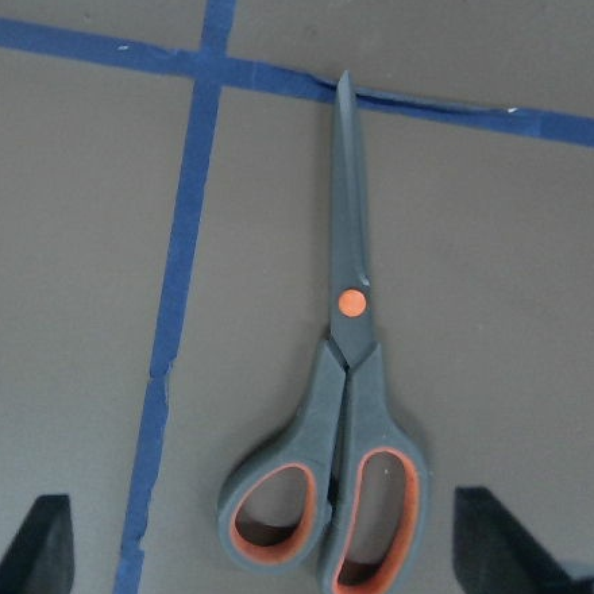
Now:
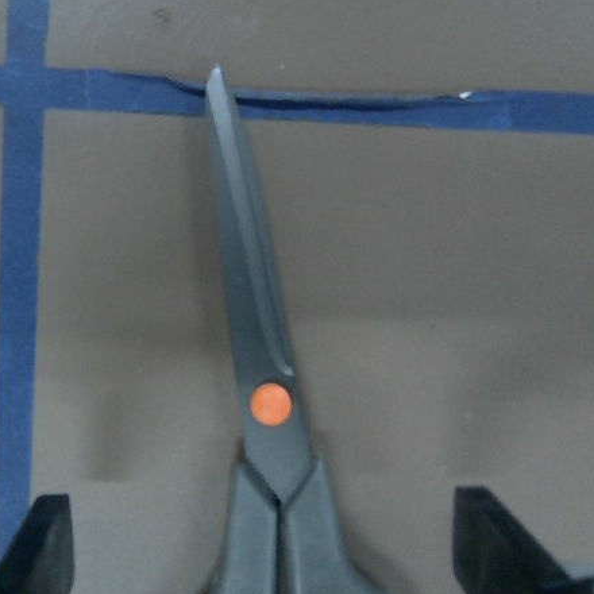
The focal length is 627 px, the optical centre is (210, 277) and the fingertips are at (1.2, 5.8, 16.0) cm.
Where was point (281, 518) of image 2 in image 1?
[348, 378]
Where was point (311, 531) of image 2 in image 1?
[367, 388]
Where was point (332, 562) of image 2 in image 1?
[379, 409]
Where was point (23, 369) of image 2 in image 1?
[185, 262]
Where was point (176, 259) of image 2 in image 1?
[299, 200]
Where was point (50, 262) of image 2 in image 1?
[212, 191]
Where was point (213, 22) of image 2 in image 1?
[347, 38]
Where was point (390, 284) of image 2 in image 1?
[441, 233]
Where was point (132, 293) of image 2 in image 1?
[266, 219]
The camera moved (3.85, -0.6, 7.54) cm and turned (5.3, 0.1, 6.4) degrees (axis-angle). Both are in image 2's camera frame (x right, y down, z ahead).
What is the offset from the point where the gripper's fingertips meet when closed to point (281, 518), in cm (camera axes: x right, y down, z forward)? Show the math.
In image 1: (348, 378)
Lens distortion: small
Corrected for the turn = (348, 378) rotated by (-5.3, -0.1, -6.4) degrees = (363, 422)
Parallax in y = 422 - 518 = -96 px
Pixels from centre = 422 - 277 = 145 px
Depth = (focal length * move down - pixels from centre * move ahead) / parallax = (627 * (-0.6) - 145 * 7.54) / (-96) = (-376.2 - 1093.3) / (-96) = -1469.5 / (-96) = 15.3 cm
Right of the camera = (x - centre x) * depth / focal length = (281 - 210) * 15.3 / 627 = 1.7 cm
Down from the camera = (y - centre y) * depth / focal length = (518 - 277) * 15.3 / 627 = 5.9 cm
From the fingertips = (right, down, depth) - fingertips = (1.7, 5.9, 15.3) - (1.2, 5.8, 16.0) = (0.5, 0.1, -0.7) cm
Between the fingers? yes
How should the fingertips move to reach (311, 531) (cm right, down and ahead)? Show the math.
In image 1: (367, 388)
Lens distortion: small
Corrected for the turn = (367, 388) rotated by (-5.3, -0.1, -6.4) degrees = (384, 430)
Parallax in y = 430 - 531 = -101 px
Pixels from centre = 430 - 277 = 153 px
Depth = (focal length * move down - pixels from centre * move ahead) / parallax = (627 * (-0.6) - 153 * 7.54) / (-101) = (-376.2 - 1153.62) / (-101) = -1529.82 / (-101) = 15.1 cm
Right of the camera = (x - centre x) * depth / focal length = (311 - 210) * 15.1 / 627 = 2.4 cm
Down from the camera = (y - centre y) * depth / focal length = (531 - 277) * 15.1 / 627 = 6.1 cm
From the fingertips = (right, down, depth) - fingertips = (2.4, 6.1, 15.1) - (1.2, 5.8, 16.0) = (1.2, 0.3, -0.9) cm
Between the fingers? yes
